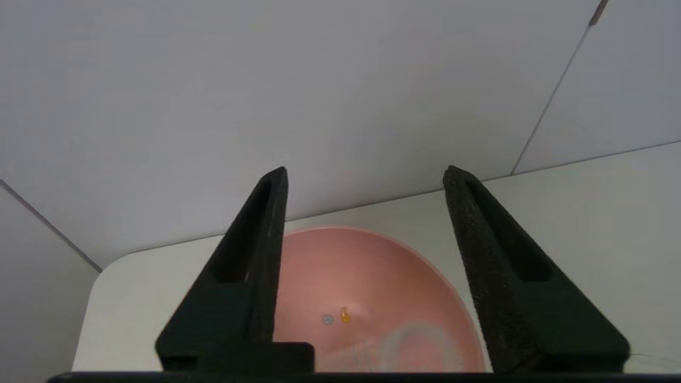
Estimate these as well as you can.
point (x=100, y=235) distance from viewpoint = 27 cm
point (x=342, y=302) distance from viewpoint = 24 cm
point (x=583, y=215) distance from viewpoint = 32 cm
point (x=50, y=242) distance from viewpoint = 26 cm
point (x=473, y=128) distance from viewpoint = 29 cm
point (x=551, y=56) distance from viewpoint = 25 cm
